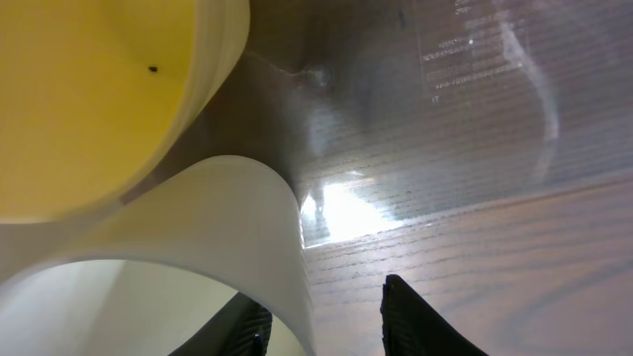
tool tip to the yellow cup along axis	0.055 meters
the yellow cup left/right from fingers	Left 0.075 meters
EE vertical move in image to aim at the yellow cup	Up
